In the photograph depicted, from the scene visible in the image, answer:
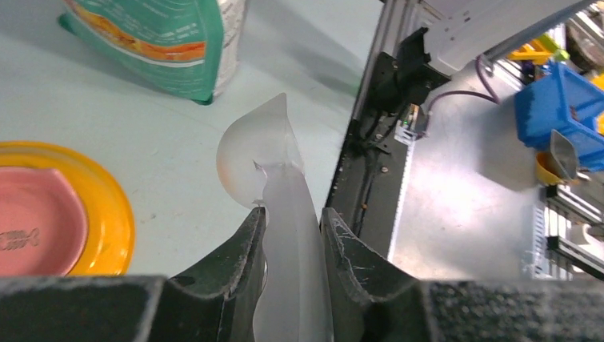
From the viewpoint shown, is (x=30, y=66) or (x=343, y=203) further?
(x=343, y=203)

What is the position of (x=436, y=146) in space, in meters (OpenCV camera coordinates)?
(0.258, -0.046, 0.659)

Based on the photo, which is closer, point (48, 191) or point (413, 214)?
point (48, 191)

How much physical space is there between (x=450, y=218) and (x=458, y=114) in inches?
9.05

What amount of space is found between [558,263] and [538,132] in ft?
0.92

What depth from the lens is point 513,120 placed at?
0.80 m

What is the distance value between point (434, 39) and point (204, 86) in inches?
12.47

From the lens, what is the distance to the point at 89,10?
297mm

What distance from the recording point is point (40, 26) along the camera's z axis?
16.56 inches

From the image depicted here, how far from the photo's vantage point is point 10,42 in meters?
0.40

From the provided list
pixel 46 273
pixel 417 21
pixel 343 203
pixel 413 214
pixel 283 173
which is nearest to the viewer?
pixel 283 173

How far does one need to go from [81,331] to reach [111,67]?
0.49 m

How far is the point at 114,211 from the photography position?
37.8 centimetres

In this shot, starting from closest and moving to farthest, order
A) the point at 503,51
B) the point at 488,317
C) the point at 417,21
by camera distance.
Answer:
the point at 488,317 < the point at 417,21 < the point at 503,51

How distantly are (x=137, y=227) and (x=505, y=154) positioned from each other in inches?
28.76

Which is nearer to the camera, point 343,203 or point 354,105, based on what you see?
point 343,203

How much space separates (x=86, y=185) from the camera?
14.22 inches

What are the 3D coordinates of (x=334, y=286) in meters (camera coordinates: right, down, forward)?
(0.009, 0.034, 0.101)

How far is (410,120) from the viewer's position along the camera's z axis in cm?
64.0

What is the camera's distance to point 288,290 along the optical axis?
0.363 feet

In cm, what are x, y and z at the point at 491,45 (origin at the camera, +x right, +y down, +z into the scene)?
(24.1, -16.0, 43.5)

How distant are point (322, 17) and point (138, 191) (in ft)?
1.45

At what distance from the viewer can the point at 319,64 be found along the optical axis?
1.950 feet
